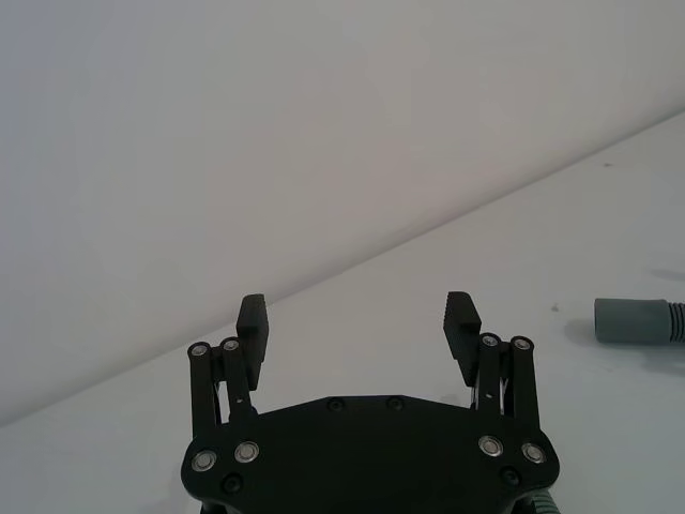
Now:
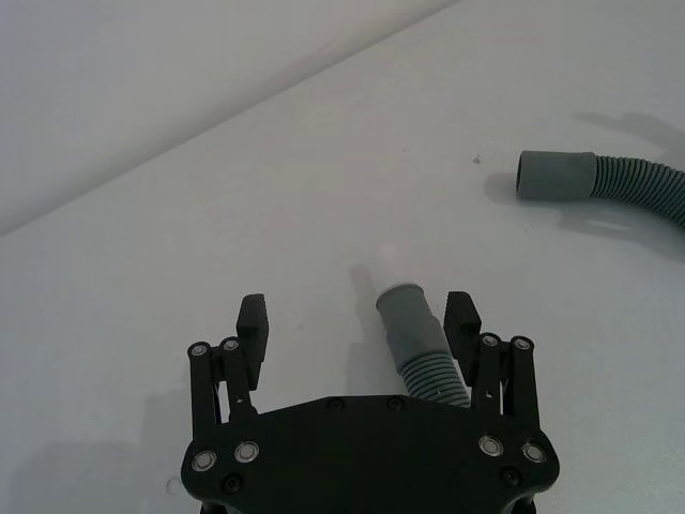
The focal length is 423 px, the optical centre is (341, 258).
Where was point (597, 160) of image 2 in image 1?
[670, 306]
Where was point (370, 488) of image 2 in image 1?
on the gripper
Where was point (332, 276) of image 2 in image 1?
hidden
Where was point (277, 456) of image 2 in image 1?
on the gripper
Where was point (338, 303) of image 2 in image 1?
hidden
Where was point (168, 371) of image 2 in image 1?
hidden
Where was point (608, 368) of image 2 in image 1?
out of view
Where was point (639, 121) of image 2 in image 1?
out of view
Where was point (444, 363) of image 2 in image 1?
hidden
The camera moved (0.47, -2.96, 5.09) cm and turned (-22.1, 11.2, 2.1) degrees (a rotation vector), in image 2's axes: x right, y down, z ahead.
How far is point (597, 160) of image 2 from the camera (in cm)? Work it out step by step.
In image 1: (670, 306)
Lens distortion: small
Without the rotation = (670, 306) rotated by (22.1, -11.2, -2.1) degrees = (560, 134)
Shift in x = 560 - 597 = -37 px
Pixels from centre = 560 - 341 = 219 px
Depth = (focal length * move right - pixels from centre * move ahead) / shift = (423 * 0.47 - 219 * 5.09) / (-37) = (198.81 - 1114.71) / (-37) = -915.9 / (-37) = 24.8 cm
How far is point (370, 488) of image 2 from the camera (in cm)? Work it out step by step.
In image 1: it moves with the camera, so can't triangulate
Depth by eye ~ 9.1 cm
